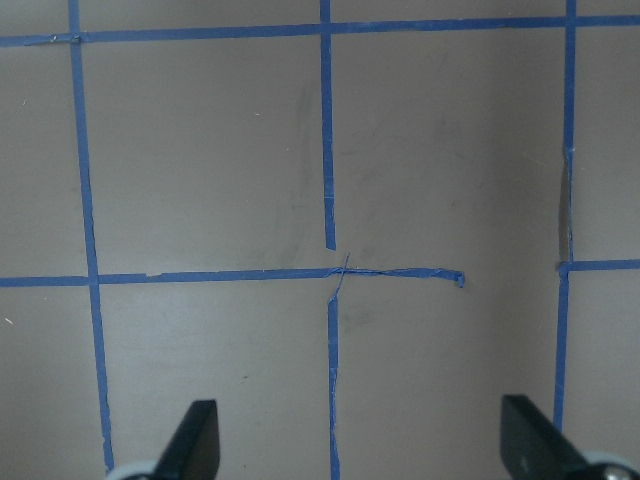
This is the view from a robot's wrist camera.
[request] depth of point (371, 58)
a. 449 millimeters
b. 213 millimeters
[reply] a
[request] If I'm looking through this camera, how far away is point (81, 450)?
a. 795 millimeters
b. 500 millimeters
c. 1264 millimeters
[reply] b
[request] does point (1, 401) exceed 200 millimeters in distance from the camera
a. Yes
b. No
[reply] a
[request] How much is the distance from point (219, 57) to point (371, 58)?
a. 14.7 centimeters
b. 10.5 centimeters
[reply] a
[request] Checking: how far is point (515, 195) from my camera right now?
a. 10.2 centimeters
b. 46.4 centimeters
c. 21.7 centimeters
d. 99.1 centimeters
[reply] b
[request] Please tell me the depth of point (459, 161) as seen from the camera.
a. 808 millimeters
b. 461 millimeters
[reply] b
